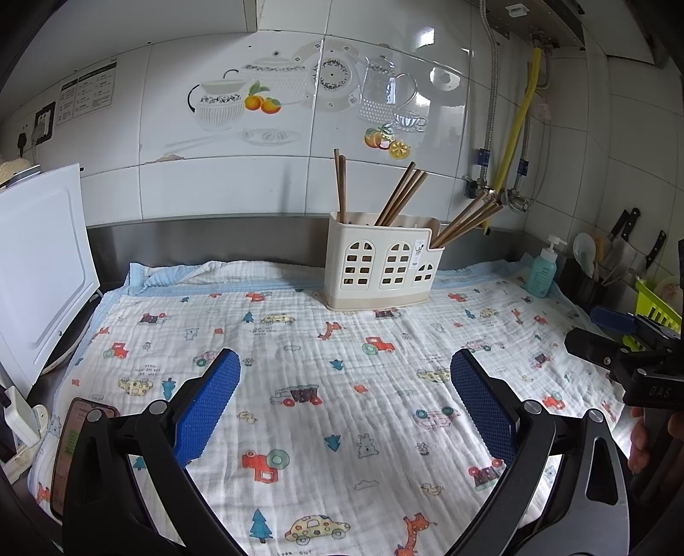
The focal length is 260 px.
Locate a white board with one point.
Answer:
(38, 273)

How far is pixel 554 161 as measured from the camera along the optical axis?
1.709ft

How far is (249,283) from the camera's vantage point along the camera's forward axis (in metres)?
0.44

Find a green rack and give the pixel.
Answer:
[656, 303]

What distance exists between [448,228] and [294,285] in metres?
0.28

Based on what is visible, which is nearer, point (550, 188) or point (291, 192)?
point (291, 192)

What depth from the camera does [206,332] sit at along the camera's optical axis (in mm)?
323

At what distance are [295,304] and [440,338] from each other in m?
0.23

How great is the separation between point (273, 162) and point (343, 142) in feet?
0.44

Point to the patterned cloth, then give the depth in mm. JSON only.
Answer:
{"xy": [324, 377], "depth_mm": 291}

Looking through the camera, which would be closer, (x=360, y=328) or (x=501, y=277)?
(x=360, y=328)

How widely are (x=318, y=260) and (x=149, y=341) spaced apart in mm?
339

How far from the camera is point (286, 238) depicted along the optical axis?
476 millimetres

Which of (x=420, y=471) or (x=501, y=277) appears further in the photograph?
(x=501, y=277)

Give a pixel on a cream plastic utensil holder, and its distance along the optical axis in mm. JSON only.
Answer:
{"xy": [380, 261], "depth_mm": 388}

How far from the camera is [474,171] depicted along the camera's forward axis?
0.54 m

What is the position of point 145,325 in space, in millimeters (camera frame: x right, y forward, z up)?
(-296, 304, -73)

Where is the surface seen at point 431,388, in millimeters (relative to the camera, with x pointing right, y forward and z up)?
(105, 288, -136)

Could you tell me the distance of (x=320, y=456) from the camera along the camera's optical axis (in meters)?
0.20

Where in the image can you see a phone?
(71, 445)

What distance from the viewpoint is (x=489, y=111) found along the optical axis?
0.43 m

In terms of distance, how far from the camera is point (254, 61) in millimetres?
322
